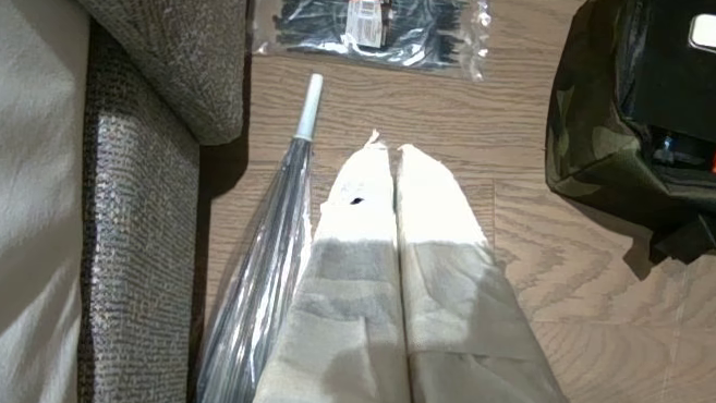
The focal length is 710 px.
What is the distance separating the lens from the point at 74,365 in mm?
301

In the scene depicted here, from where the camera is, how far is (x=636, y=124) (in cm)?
53.5

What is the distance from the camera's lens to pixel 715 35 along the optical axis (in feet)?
1.79

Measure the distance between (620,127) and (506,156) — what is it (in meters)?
0.15

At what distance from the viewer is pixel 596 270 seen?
664mm

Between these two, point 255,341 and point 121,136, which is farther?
point 255,341

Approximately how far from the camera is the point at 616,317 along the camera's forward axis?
0.66 metres

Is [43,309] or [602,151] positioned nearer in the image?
[43,309]

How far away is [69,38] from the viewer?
0.925 feet

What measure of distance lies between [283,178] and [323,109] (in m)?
0.08

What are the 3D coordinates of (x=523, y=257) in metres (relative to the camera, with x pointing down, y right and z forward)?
(0.052, 0.150, 0.665)

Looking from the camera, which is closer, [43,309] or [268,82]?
[43,309]

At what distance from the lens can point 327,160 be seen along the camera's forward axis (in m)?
0.68

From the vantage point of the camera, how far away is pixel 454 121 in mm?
686

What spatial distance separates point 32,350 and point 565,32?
590 millimetres

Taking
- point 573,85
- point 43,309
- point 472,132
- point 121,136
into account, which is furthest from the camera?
point 472,132

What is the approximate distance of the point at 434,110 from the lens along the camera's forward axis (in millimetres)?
687

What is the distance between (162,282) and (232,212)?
0.792 ft

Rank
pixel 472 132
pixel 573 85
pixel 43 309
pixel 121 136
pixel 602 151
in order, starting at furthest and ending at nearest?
1. pixel 472 132
2. pixel 573 85
3. pixel 602 151
4. pixel 121 136
5. pixel 43 309

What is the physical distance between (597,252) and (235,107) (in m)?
0.36

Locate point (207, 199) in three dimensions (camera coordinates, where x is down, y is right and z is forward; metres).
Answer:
(-0.001, -0.144, 0.663)

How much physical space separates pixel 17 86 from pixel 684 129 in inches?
18.30

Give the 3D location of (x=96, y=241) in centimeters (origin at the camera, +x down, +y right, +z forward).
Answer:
(1.9, -12.5, 33.0)
